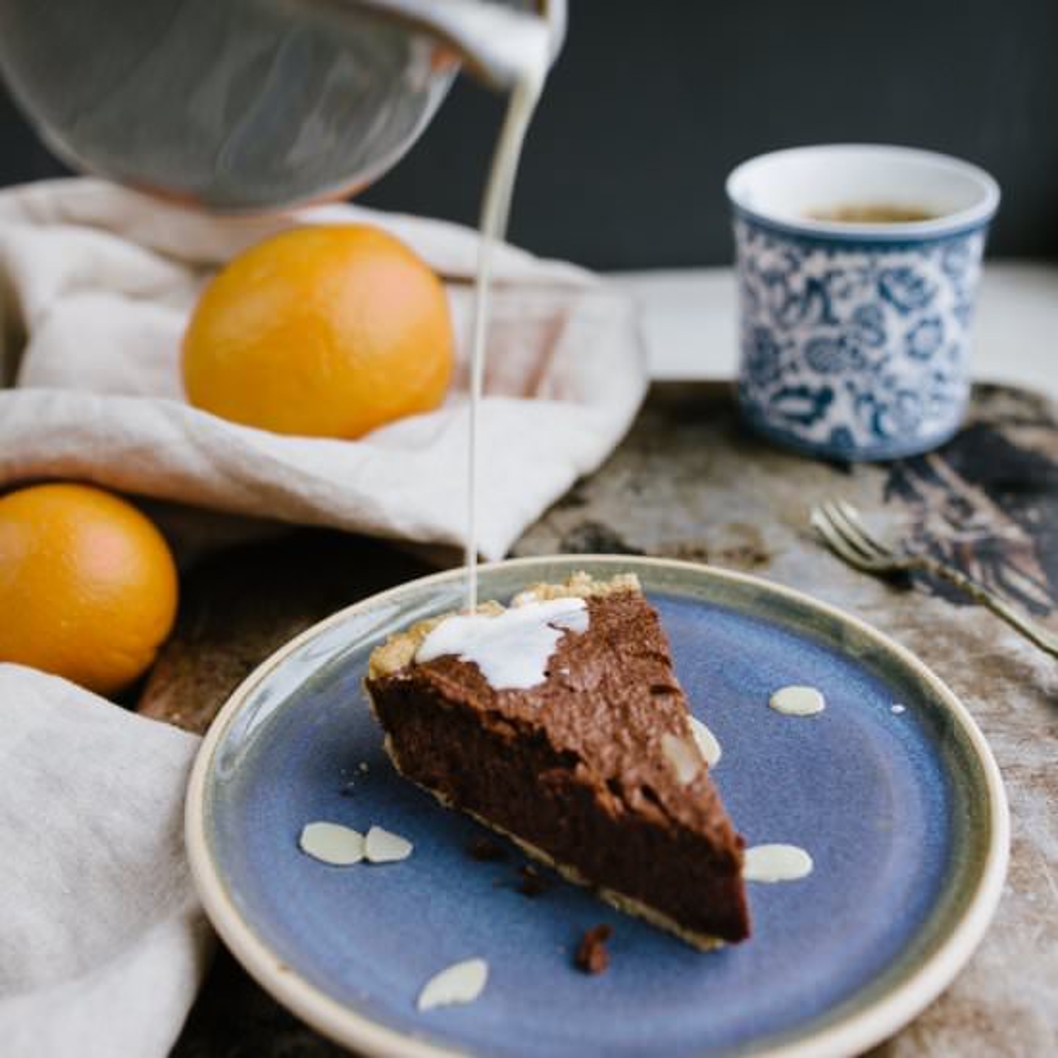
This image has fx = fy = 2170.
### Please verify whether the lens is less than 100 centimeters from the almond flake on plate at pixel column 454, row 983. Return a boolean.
true

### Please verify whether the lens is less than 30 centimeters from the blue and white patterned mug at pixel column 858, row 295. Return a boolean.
false

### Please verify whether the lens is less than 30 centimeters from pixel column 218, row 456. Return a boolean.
false

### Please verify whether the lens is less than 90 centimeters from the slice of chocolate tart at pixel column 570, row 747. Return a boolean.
true

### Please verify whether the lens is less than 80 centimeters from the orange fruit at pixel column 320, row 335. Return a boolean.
true

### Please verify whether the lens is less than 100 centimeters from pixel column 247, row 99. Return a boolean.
true

